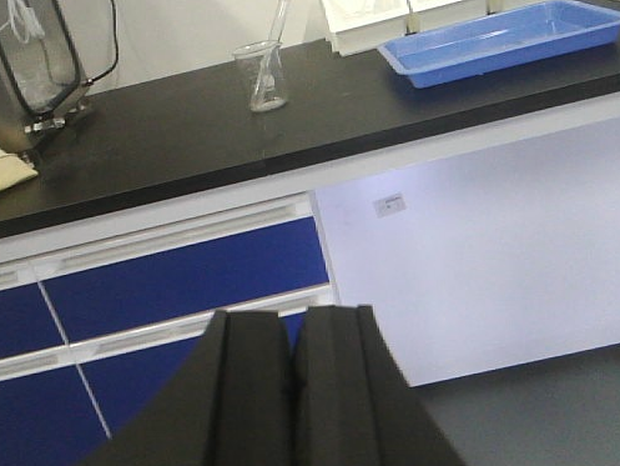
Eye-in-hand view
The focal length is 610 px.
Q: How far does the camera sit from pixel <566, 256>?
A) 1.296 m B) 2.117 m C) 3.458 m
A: A) 1.296 m
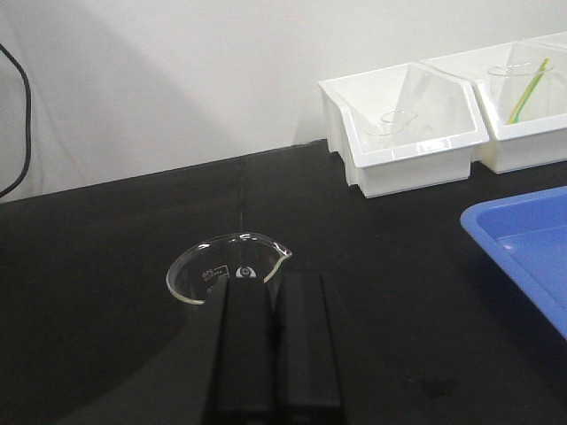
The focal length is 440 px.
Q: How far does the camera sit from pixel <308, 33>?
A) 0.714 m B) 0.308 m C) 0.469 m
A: A) 0.714 m
